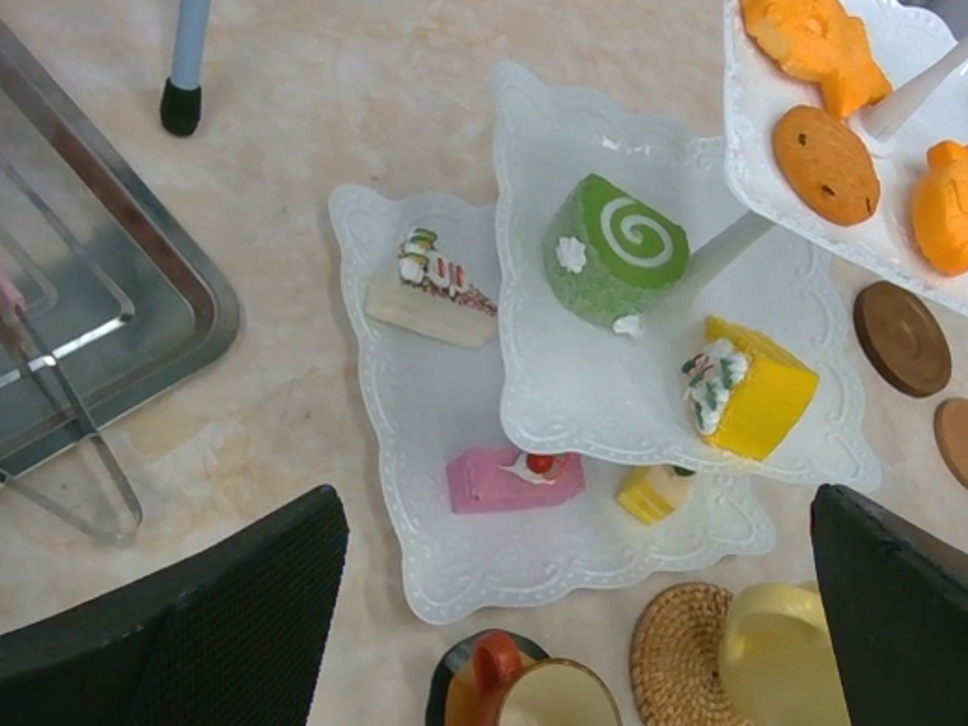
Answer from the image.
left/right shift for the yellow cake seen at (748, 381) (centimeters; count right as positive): 7
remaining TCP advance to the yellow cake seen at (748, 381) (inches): 5
